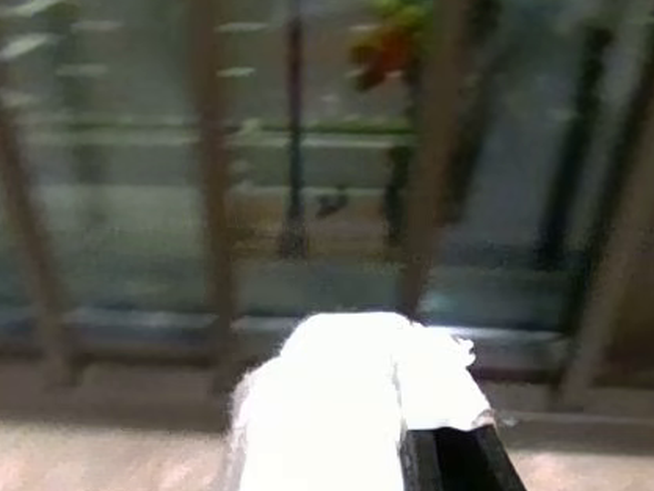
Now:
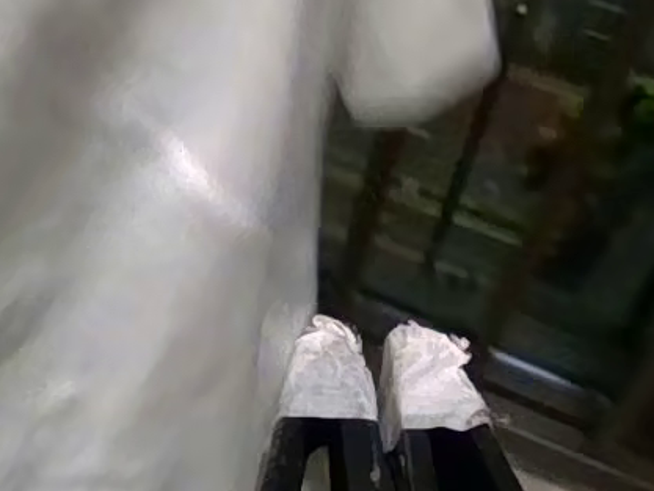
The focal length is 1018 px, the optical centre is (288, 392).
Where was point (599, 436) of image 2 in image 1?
[566, 384]
